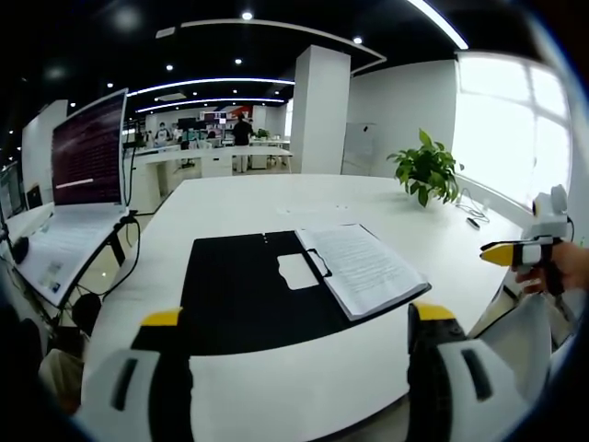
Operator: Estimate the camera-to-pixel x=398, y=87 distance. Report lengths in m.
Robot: Roughly 2.34 metres.
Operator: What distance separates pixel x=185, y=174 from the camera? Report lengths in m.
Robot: Roughly 3.87 metres.
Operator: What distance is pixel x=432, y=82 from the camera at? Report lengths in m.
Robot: Roughly 1.74 metres.
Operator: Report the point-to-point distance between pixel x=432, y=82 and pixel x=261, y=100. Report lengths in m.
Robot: Roughly 5.64 metres.
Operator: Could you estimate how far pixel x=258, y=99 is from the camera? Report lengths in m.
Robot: Roughly 5.73 metres.
